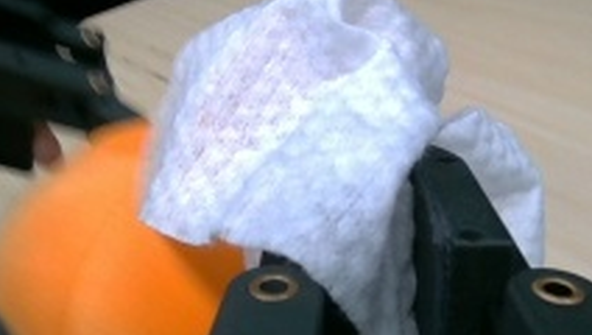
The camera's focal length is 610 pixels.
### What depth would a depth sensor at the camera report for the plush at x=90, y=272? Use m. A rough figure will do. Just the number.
0.11

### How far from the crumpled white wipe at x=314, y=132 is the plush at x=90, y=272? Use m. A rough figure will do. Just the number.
0.05

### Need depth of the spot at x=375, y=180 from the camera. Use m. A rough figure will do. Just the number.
0.08

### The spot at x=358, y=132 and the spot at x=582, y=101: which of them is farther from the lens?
spot at x=582, y=101

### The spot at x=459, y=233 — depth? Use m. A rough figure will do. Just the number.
0.07

